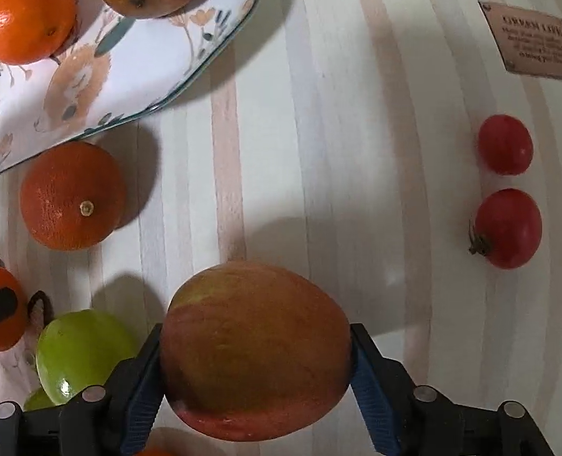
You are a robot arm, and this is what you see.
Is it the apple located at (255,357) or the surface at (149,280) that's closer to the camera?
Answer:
The apple located at (255,357)
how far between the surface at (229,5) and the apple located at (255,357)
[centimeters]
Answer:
About 15.8 cm
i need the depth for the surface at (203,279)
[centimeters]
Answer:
About 9.2 cm
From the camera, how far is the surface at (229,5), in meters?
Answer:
About 0.135 m
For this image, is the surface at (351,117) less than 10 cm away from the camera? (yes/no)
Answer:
No
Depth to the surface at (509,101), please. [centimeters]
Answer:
About 12.0 cm
